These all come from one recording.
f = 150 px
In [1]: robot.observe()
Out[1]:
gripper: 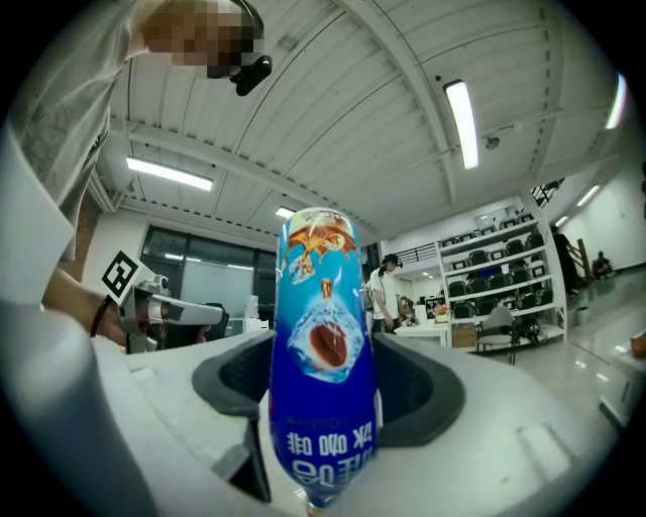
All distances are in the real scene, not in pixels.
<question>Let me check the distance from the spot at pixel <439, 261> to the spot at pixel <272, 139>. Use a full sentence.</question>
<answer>The spot at pixel <439, 261> and the spot at pixel <272, 139> are 3.08 m apart.</answer>
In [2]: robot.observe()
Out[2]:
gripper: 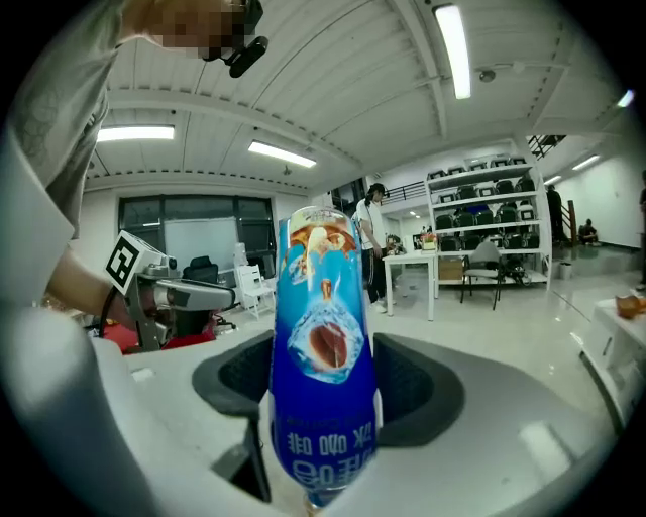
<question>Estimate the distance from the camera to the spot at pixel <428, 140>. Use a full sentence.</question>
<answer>The spot at pixel <428, 140> sits 2.24 m from the camera.</answer>
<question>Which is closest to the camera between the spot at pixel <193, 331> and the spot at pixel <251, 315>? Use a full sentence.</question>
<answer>Between the spot at pixel <193, 331> and the spot at pixel <251, 315>, the one that comes first in depth is the spot at pixel <193, 331>.</answer>
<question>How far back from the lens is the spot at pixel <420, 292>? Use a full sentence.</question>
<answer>The spot at pixel <420, 292> is at a depth of 2.31 m.</answer>
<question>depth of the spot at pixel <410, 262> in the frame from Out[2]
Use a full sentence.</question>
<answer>Measured from the camera, the spot at pixel <410, 262> in the frame from Out[2] is 1.60 m away.</answer>
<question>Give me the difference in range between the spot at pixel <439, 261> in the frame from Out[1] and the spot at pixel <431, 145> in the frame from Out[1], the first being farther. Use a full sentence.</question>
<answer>The depth gap between the spot at pixel <431, 145> in the frame from Out[1] and the farther spot at pixel <439, 261> in the frame from Out[1] is 0.77 m.</answer>
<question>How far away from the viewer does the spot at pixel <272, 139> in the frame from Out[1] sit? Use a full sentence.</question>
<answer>The spot at pixel <272, 139> in the frame from Out[1] is at a depth of 1.47 m.</answer>
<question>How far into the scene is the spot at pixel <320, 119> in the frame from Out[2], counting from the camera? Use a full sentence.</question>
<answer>The depth of the spot at pixel <320, 119> in the frame from Out[2] is 1.83 m.</answer>
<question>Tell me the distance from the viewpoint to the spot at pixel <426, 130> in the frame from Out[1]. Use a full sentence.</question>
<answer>The spot at pixel <426, 130> in the frame from Out[1] sits 1.31 m from the camera.</answer>
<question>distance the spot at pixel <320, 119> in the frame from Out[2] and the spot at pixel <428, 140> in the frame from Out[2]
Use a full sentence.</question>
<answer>The vector from the spot at pixel <320, 119> in the frame from Out[2] to the spot at pixel <428, 140> in the frame from Out[2] has a length of 2.20 m.</answer>
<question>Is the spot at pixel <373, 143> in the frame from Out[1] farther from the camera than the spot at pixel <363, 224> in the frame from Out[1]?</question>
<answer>no</answer>
